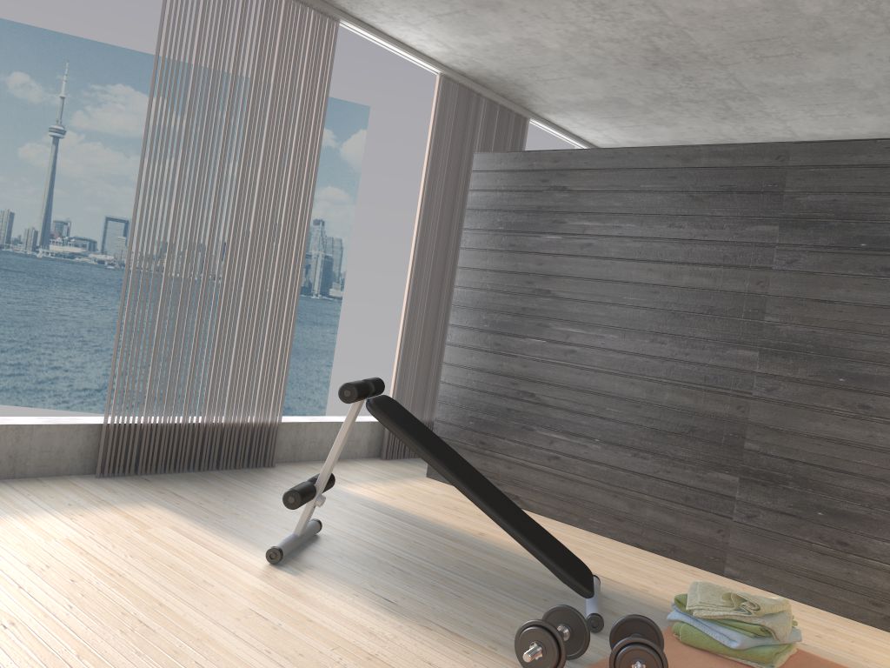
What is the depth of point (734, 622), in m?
2.89
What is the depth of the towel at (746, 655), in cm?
288.1
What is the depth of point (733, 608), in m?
2.84
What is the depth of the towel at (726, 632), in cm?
290.5
